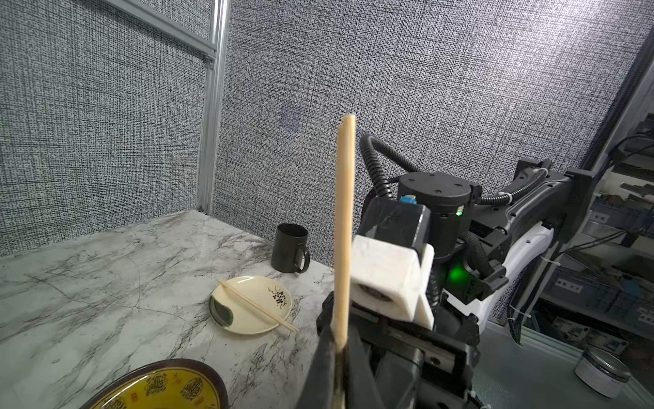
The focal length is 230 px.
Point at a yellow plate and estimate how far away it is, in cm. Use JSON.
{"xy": [171, 384], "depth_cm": 28.3}
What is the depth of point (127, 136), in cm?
55.6
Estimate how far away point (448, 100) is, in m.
0.563
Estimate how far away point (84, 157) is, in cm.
49.3
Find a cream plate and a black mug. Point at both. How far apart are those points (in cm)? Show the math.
Cream plate: at (235, 314), depth ≈ 39.8 cm
Black mug: at (289, 249), depth ≈ 54.9 cm
Difference in the image plane ≈ 10.5 cm
Depth difference = 54.9 − 39.8 = 15.1 cm
Total distance = √(difference in the image plane² + depth difference²) = √(10.5² + 15.1²) = 18.4 cm
